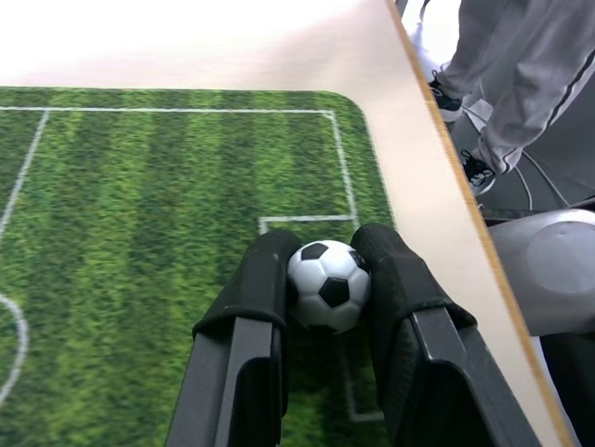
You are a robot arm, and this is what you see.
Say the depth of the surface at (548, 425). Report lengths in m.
About 0.092 metres

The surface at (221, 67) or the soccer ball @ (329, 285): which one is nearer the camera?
The soccer ball @ (329, 285)

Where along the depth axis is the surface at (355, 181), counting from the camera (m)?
About 0.127 metres

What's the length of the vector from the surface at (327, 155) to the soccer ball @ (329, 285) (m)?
About 0.067 metres

